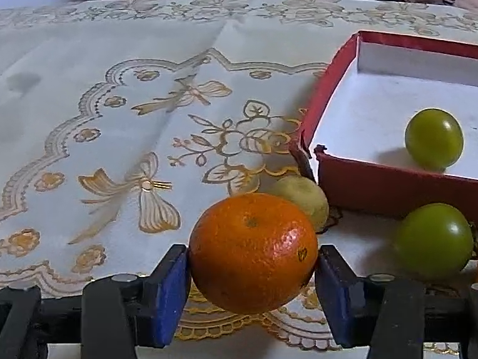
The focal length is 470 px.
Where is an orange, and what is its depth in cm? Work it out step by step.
Pixel: (254, 253)
Opposite edges: (189, 253), (316, 253)
Size in the image = 316 - 189 = 127 px
Actual size: about 3.9 cm
Depth = focal length * actual size / size in the image = 470 * 3.9 / 127 = 14.4 cm
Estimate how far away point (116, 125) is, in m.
0.312
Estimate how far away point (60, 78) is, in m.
0.386
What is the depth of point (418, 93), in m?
0.348
